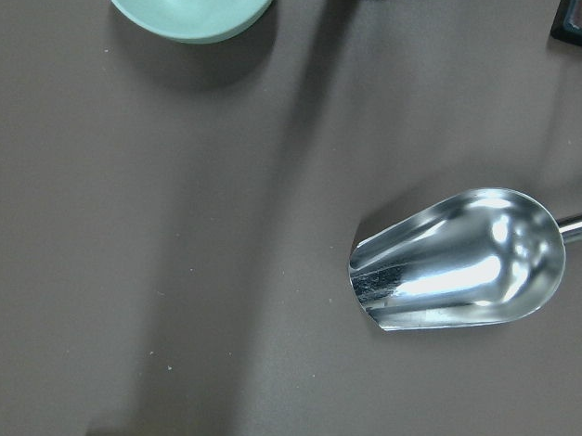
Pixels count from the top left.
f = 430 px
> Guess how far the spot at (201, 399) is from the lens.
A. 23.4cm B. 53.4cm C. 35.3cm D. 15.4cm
C.
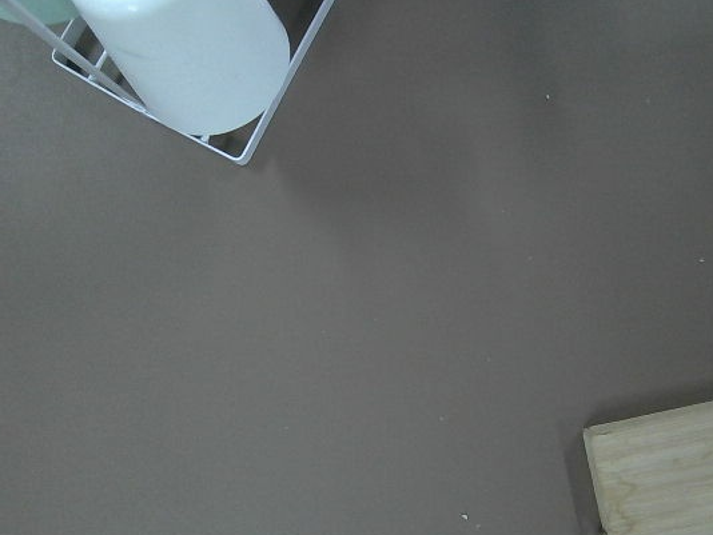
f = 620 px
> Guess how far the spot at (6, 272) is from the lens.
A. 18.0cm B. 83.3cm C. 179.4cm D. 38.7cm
D.
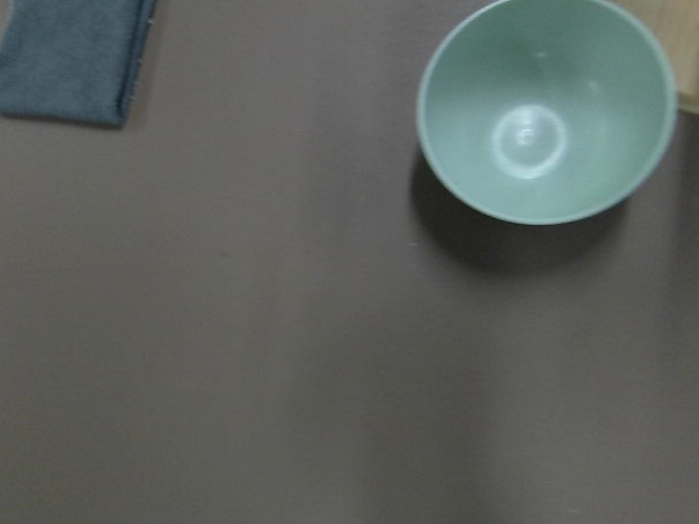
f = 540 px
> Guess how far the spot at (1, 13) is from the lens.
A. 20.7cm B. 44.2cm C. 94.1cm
B.
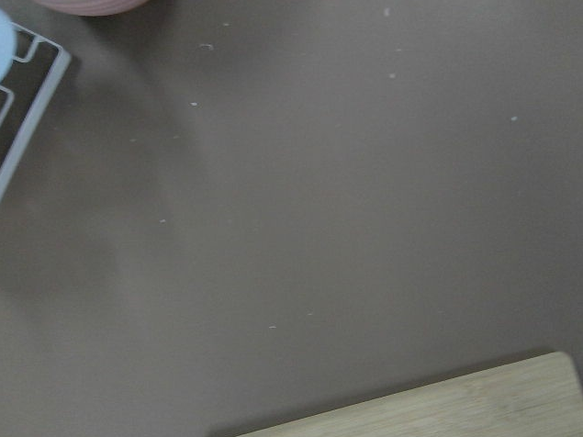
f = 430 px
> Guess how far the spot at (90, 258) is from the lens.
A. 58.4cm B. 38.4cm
B.
